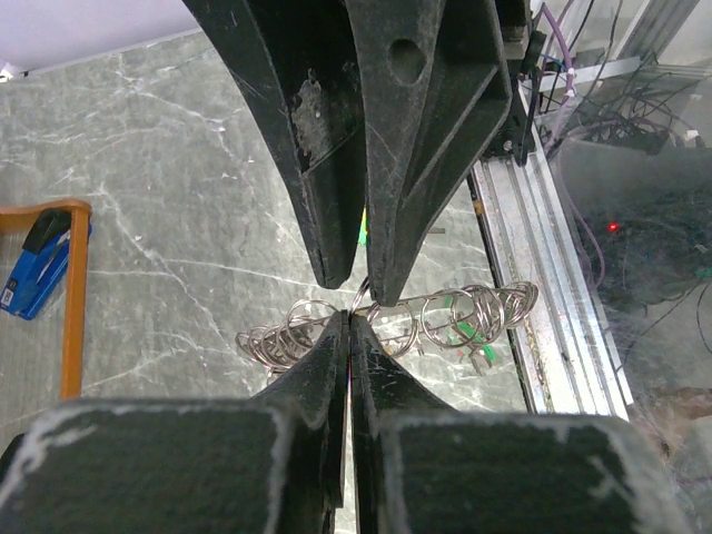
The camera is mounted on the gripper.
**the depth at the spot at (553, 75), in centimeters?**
58.1 centimeters

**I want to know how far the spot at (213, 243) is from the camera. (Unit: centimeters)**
58.0 centimeters

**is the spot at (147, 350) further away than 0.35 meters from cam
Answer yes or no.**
yes

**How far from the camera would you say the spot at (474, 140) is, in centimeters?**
14.2 centimeters

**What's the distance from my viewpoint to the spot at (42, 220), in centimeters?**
55.9 centimeters

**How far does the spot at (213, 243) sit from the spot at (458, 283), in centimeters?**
32.3 centimeters

